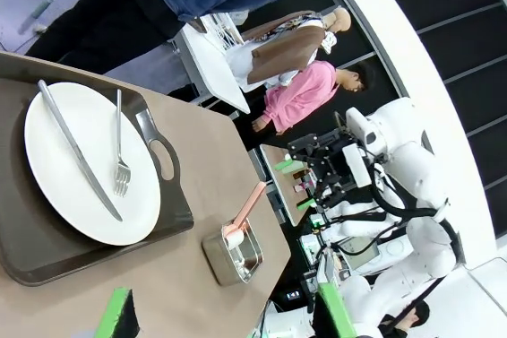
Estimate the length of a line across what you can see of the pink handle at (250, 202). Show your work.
True size ≈ 10.9 cm
Edge pixels: (236, 225), (264, 182)
Size in pixels = √((264 - 236)² + (225 - 182)²) = 51 px
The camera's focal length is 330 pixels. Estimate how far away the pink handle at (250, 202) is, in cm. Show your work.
Depth = focal length × true size / size in pixels = 330 × 10.9 / 51 = 70.5 cm
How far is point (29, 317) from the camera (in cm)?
27.4
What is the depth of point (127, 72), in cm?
245.2
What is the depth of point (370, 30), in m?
3.481
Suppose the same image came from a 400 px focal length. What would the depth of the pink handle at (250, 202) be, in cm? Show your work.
Depth = focal length × true size / size in pixels = 400 × 10.9 / 51 = 85.5 cm
